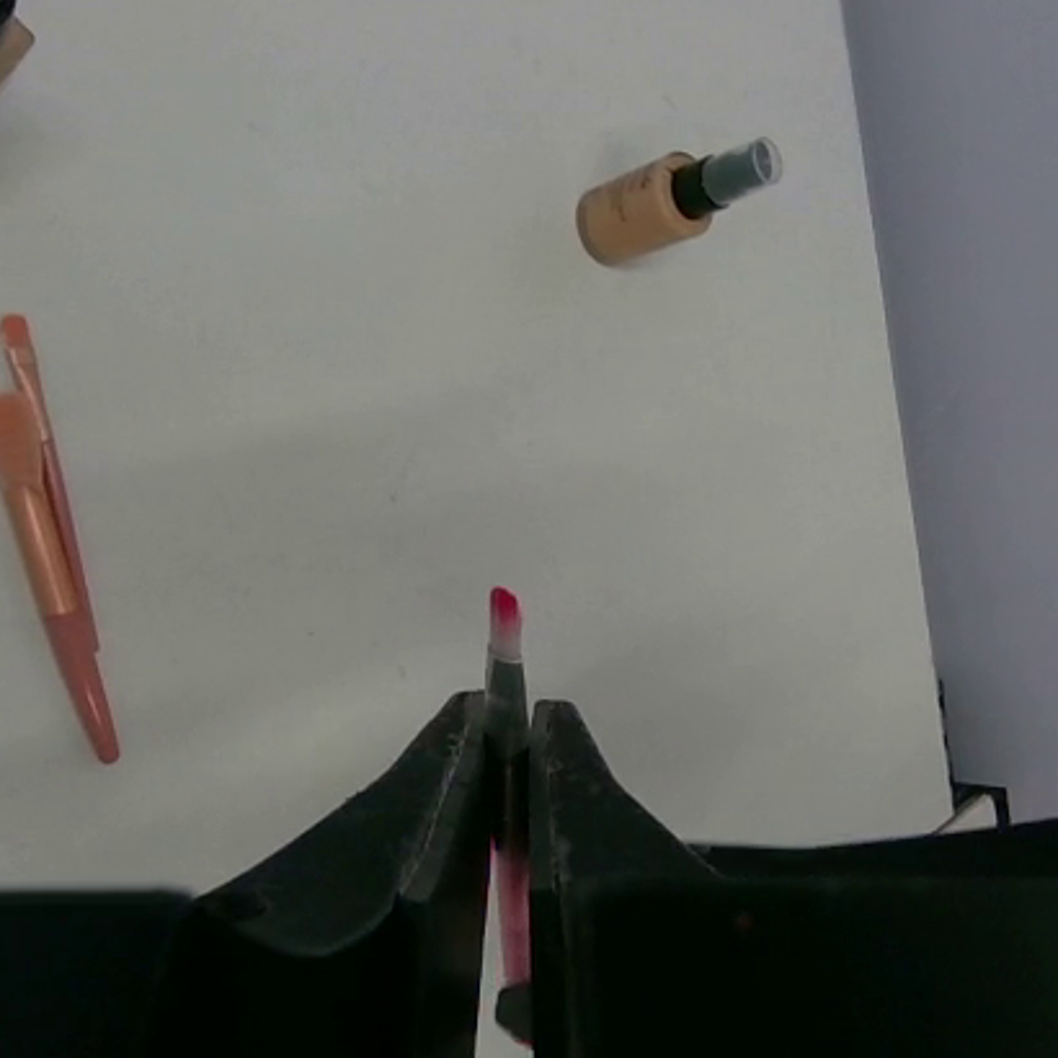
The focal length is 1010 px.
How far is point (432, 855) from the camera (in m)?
0.092
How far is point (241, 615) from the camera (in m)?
0.350
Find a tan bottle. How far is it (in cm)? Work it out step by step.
Pixel: (656, 205)
Opposite edges: (581, 239), (777, 155)
Span in pixels = sqrt((777 - 581)**2 + (239 - 155)**2) = 213 px
True span ~ 9.5 cm
Depth = focal length * true span / span in pixels = 1010 * 9.5 / 213 = 45.0 cm
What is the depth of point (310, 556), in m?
0.368
